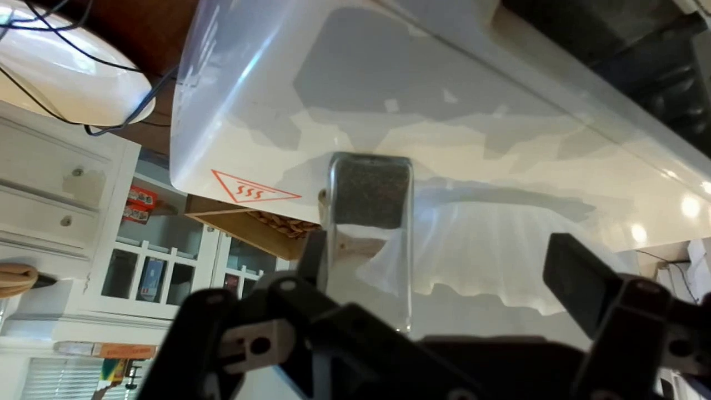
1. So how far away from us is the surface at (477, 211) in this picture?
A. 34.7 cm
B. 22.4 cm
B. 22.4 cm
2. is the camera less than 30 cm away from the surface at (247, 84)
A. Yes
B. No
A. Yes
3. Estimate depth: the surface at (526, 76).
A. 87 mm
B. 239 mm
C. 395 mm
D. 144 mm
D. 144 mm
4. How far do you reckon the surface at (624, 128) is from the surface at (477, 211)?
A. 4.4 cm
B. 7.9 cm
B. 7.9 cm
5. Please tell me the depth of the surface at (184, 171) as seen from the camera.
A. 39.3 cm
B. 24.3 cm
B. 24.3 cm
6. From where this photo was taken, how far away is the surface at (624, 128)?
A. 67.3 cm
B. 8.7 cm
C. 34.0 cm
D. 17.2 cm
D. 17.2 cm
